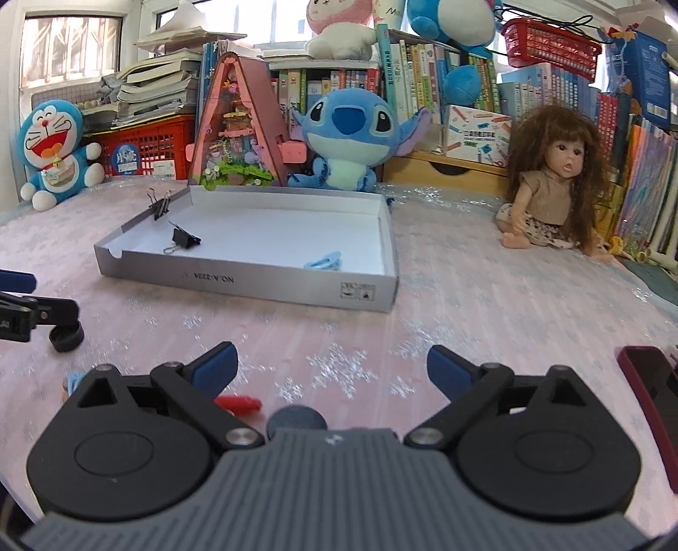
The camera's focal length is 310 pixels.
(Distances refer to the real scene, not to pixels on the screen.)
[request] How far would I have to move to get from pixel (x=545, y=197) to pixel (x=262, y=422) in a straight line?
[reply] About 48.9 centimeters.
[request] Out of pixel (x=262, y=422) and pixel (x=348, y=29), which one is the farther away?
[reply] Pixel (x=348, y=29) sits farther back.
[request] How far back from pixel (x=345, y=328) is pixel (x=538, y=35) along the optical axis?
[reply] Depth difference is 14.1 centimeters.
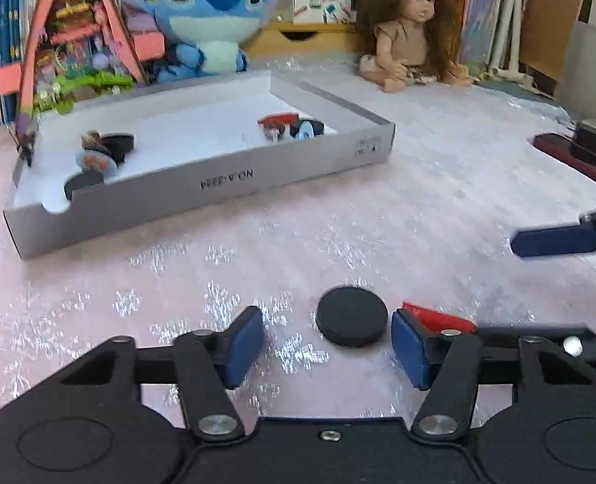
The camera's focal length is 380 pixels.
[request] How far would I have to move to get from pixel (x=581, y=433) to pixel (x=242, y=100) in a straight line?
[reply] About 45.9 centimeters.
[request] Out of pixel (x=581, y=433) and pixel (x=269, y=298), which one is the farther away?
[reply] Pixel (x=269, y=298) sits farther back.
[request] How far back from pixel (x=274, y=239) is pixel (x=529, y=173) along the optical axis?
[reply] Depth difference is 11.0 centimeters.
